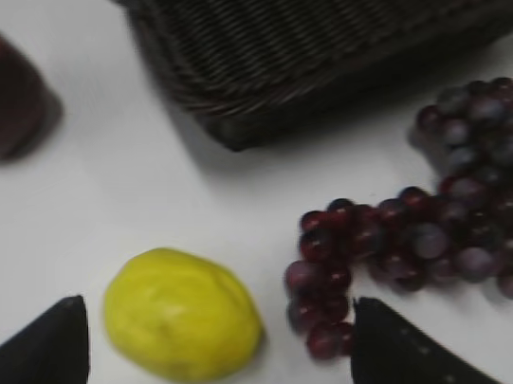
gripper advance to level with the yellow-green fruit at (212, 334) ... 7cm
horizontal and vertical gripper correction for the red fruit at (324, 341) ... right: 6cm, down: 8cm
end effector centering move for the yellow-green fruit at (212, 334) ... left: 0cm, down: 6cm
remaining stroke from the fingertips to the red fruit at (324, 341) ... 10cm
